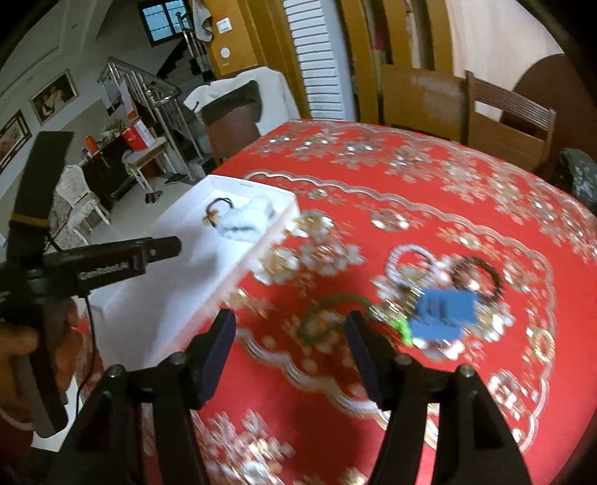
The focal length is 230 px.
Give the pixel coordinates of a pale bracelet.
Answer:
(409, 267)

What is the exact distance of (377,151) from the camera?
1.292ft

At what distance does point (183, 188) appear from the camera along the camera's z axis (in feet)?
7.047

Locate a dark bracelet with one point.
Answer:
(477, 276)

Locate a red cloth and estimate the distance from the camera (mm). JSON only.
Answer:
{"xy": [429, 179], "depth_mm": 315}

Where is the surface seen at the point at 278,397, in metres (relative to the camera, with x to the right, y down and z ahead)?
(-0.009, 0.130, 0.180)

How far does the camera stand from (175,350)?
0.219m

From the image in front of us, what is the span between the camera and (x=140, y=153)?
2.058m

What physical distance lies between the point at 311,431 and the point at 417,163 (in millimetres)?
435

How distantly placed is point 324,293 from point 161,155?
2934 mm

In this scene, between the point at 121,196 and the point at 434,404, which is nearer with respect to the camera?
the point at 434,404

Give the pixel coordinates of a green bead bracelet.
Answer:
[328, 317]

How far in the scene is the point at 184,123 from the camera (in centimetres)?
183.7

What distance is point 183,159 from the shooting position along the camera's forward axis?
6.678ft

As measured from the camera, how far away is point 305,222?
12.22 inches

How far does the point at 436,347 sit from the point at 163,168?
3260 millimetres

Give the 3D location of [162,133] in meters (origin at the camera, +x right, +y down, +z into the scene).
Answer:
(-1.475, -1.420, 2.089)

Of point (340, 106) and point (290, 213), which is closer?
point (290, 213)

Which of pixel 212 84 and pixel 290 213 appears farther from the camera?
pixel 212 84

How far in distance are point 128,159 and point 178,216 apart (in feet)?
8.891

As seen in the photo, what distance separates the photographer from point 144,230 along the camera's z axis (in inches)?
72.73
